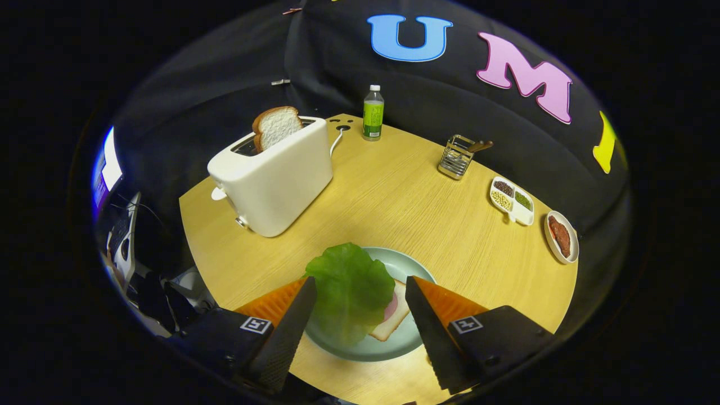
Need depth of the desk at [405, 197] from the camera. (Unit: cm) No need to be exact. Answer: roughly 39 centimeters
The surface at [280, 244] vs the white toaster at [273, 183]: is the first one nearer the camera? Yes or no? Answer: no
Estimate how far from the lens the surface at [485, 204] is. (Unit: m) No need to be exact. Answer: roughly 0.38 meters
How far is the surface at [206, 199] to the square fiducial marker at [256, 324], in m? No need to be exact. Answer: roughly 0.49 meters
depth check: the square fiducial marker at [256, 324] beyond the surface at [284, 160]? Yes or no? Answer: no
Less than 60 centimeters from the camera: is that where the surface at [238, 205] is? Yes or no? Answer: yes
